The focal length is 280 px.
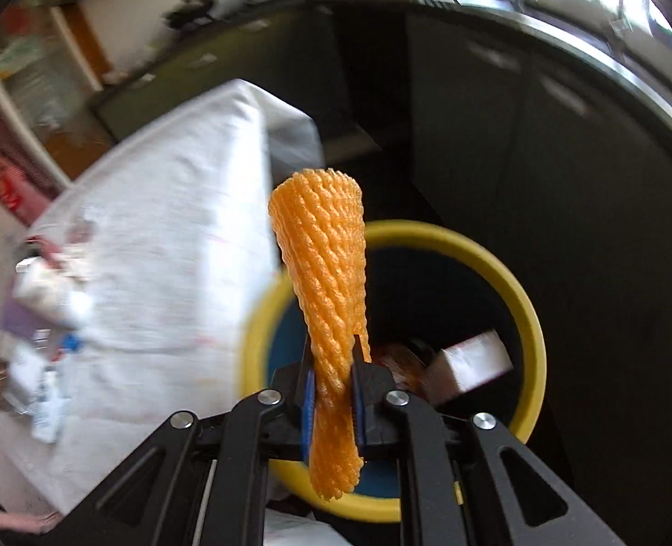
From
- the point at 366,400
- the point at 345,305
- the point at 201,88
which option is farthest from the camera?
the point at 201,88

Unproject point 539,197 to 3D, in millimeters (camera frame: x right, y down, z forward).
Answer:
(393, -145, 424)

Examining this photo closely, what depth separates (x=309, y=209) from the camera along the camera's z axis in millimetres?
97

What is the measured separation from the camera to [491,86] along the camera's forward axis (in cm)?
39.5

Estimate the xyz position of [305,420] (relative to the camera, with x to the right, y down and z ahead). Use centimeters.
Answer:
(-0.8, 4.0, 6.8)

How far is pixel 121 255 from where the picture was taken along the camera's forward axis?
229 millimetres

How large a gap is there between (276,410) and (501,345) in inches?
7.71

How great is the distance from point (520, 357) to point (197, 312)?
0.241m

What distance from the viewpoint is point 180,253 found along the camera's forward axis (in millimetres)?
210

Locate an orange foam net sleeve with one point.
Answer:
[327, 273]

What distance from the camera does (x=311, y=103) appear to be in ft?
4.650

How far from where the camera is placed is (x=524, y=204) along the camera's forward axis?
47.9 centimetres

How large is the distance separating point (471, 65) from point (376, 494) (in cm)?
67.6

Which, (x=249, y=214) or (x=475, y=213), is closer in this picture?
(x=249, y=214)

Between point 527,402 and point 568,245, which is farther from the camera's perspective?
point 568,245

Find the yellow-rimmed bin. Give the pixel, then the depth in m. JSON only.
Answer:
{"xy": [526, 306], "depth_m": 0.179}

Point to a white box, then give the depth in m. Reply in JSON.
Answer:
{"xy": [472, 364], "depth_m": 0.190}

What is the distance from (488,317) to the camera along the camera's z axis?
0.714 feet

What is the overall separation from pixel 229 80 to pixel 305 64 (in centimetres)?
41.4

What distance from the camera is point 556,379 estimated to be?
52.3 centimetres
